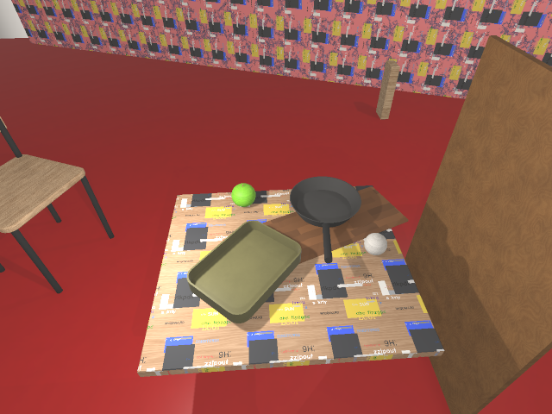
**How far does the tray at pixel <244, 270> lie from the point of view of this shot in cm? No need to be exact.**
100

**Depth check: is the pan at pixel <325, 204> in front of the ball at pixel <375, 243> from the camera's point of view? Reply YES or NO.**
NO

**The surface at <266, 243> — depth in cm? No need to be exact.**
107

**Now determine: the surface at <205, 222> or the surface at <489, 169>, which is farther from the camera?**
surface at <205, 222>

**Compare the depth of the surface at <253, 329> and the surface at <467, 222>. Which is farther?**
surface at <467, 222>

